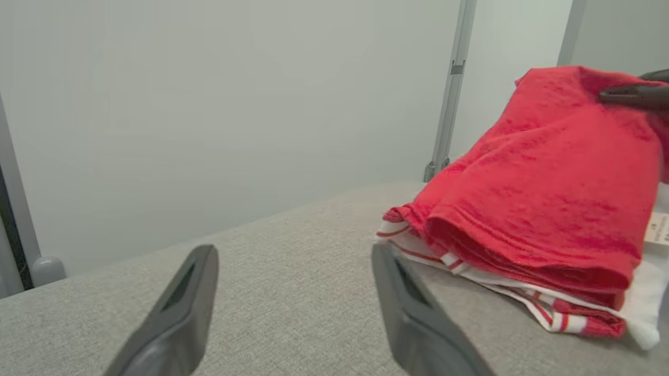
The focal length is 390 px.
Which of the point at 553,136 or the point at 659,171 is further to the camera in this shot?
the point at 553,136

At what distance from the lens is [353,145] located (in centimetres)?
92.1

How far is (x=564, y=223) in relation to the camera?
271 millimetres

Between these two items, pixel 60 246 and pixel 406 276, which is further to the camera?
pixel 60 246

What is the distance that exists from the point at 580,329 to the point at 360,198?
279 mm

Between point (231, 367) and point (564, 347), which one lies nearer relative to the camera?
point (231, 367)

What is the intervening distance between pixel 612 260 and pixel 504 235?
0.204ft

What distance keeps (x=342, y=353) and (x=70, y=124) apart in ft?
1.600

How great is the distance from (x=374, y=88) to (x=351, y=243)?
62.4 centimetres

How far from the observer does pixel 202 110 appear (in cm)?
62.9

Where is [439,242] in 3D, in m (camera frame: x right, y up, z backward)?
(0.075, -0.040, -0.282)

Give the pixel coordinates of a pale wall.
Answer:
(211, 69)

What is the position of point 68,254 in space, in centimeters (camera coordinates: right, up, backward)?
(-38.9, -9.7, -53.2)

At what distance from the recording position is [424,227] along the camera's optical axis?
284mm

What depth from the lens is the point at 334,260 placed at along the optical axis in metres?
0.321

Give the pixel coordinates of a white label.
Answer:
[664,229]

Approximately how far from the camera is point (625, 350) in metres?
0.246

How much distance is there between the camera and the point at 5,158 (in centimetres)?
45.4

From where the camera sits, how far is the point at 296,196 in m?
0.833
